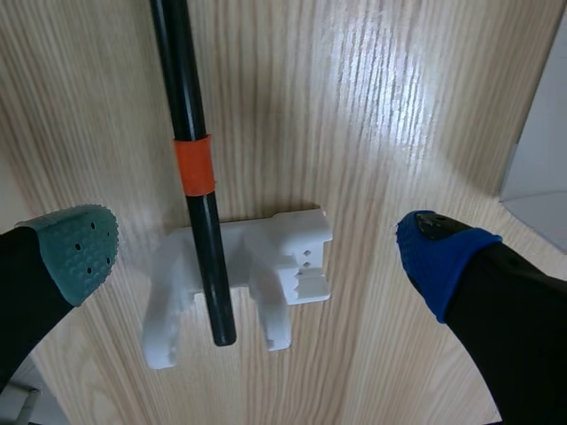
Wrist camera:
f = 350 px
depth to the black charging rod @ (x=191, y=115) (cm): 11.7
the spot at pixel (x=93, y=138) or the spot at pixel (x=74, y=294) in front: spot at pixel (x=74, y=294)
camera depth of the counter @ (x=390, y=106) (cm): 15.7
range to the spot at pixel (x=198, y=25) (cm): 12.8
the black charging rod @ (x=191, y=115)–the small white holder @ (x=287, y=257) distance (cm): 7.7
